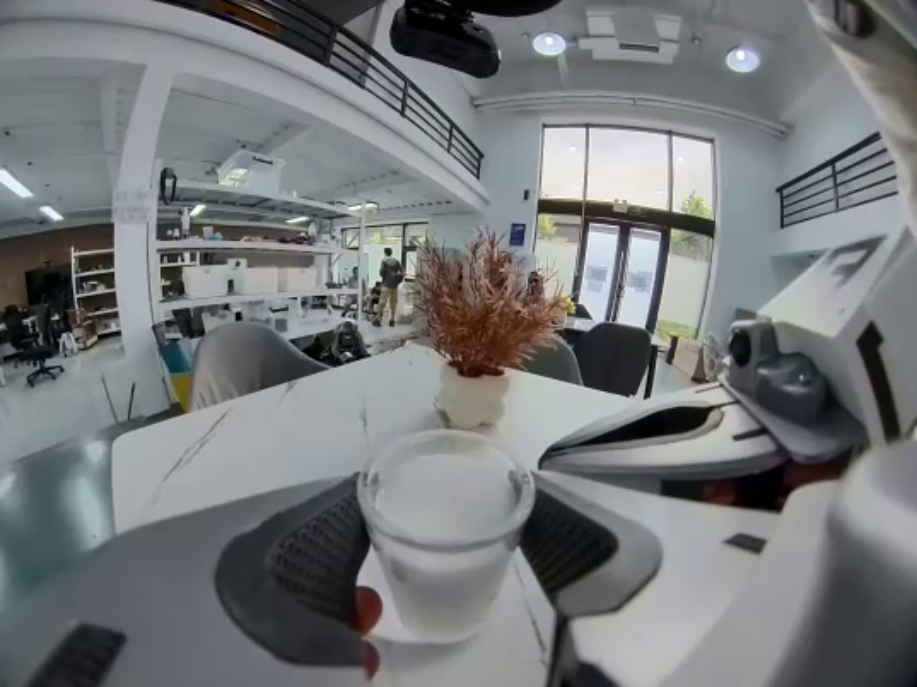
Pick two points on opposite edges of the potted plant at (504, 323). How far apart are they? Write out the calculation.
Actual span ≈ 16.9 cm
Opposite edges: (432, 340), (561, 310)
Span in the image = √((561 - 432)² + (340 - 310)²) = 132 px
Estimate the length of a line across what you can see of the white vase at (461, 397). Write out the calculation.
Actual span ≈ 9.4 cm
Opposite edges: (440, 394), (502, 405)
Span in the image = √((502 - 440)² + (405 - 394)²) = 63 px
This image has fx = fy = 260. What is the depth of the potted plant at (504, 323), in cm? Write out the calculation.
Depth = focal length · actual span / span in the image = 260 · 16.9 / 132 = 33.3 cm
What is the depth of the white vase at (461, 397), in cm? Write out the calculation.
Depth = focal length · actual span / span in the image = 260 · 9.4 / 63 = 38.8 cm
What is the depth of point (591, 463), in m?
0.100
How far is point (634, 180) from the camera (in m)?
3.172
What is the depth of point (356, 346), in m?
2.470
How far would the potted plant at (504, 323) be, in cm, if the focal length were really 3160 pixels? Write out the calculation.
Depth = focal length · actual span / span in the image = 3160 · 16.9 / 132 = 404.6 cm
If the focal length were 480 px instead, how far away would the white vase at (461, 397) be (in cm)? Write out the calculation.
Depth = focal length · actual span / span in the image = 480 · 9.4 / 63 = 71.6 cm
